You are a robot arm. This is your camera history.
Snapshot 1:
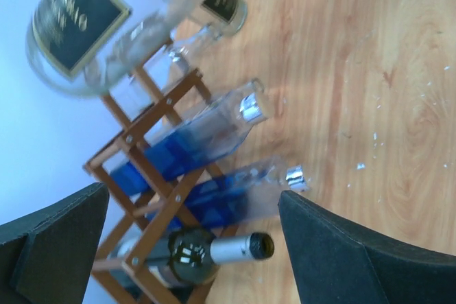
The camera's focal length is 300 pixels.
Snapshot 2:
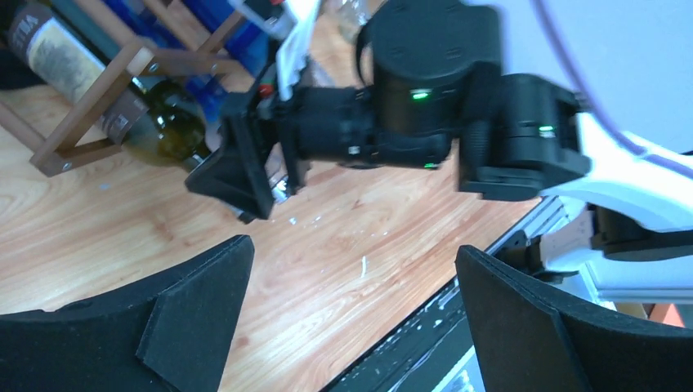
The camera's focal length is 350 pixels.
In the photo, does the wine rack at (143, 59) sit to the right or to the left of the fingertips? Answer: left
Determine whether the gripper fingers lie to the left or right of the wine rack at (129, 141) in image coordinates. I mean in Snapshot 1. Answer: right
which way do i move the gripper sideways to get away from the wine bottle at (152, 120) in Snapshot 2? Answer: right
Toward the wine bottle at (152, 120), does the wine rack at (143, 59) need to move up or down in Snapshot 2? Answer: down
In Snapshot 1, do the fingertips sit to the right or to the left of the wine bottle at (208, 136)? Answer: left
